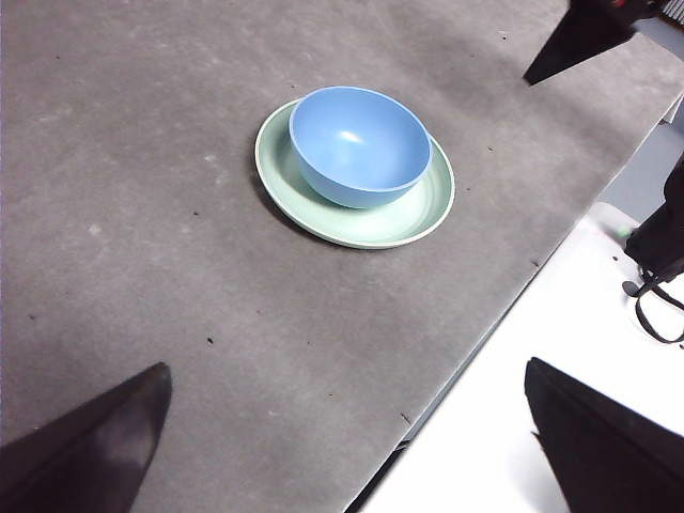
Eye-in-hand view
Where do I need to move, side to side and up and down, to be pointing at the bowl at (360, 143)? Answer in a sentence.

Jog 1.0 cm right and 0.3 cm up.

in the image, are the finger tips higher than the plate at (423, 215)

No.

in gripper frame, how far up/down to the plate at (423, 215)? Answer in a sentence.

Move 5.9 cm down.

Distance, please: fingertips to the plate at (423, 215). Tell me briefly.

37.4 cm.

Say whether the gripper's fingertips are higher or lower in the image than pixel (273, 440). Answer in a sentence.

In the image, the gripper's fingertips appear higher than pixel (273, 440).

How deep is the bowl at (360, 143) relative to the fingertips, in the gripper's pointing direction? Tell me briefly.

Looks like 42.1 cm.

